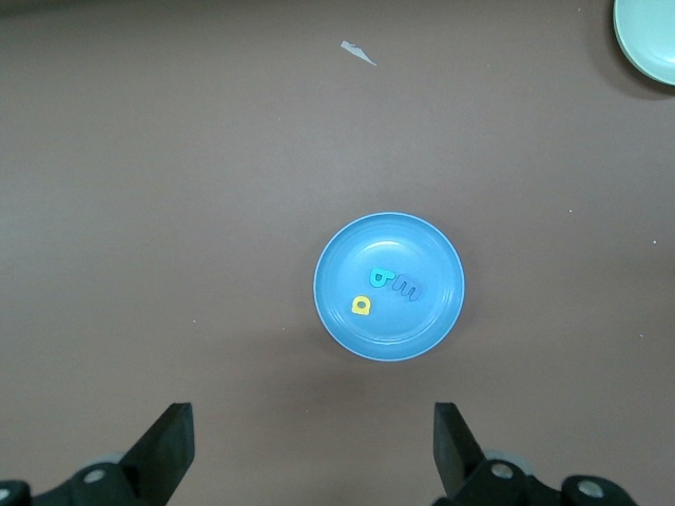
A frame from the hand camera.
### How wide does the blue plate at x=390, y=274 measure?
About 0.195 metres.

